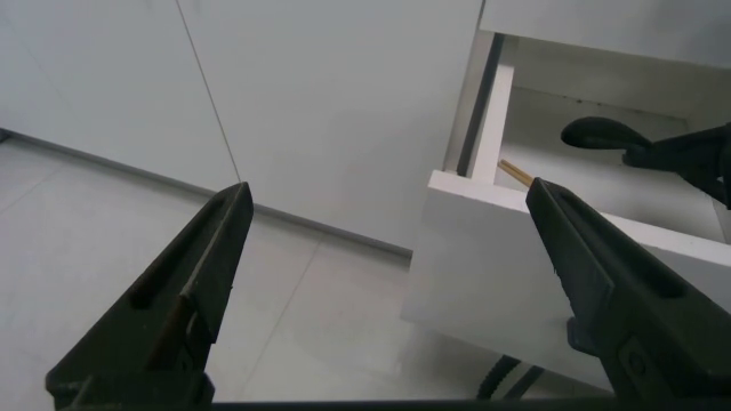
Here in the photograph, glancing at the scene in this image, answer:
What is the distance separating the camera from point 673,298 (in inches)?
3.02

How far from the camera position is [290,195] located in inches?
27.51

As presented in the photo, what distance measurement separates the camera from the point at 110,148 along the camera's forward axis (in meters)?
0.797

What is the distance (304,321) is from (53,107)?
0.675 metres

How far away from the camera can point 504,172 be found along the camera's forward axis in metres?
0.490

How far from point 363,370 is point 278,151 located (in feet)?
1.336

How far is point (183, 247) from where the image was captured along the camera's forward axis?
9.2 cm

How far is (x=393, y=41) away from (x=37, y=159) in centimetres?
102.9

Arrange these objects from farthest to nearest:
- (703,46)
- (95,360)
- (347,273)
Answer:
(347,273)
(703,46)
(95,360)

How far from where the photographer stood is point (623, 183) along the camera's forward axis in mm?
480

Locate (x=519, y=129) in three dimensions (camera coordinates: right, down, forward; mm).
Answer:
(231, -117, 541)

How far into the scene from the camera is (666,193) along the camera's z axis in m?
0.468

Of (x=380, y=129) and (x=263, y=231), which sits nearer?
(x=380, y=129)

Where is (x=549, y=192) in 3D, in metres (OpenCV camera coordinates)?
(0.059, -0.005, 0.116)

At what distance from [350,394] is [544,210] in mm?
605

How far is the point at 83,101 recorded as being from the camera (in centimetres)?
70.5

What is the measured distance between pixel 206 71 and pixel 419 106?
0.324 meters

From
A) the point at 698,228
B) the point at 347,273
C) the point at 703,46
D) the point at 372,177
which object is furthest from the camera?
the point at 347,273

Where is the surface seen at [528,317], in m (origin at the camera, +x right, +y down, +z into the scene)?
(0.148, 0.096, 0.327)

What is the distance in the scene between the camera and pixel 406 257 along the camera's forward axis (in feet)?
2.585

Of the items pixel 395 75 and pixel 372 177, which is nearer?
pixel 395 75

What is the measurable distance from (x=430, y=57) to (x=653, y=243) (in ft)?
0.980

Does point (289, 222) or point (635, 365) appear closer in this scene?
point (635, 365)
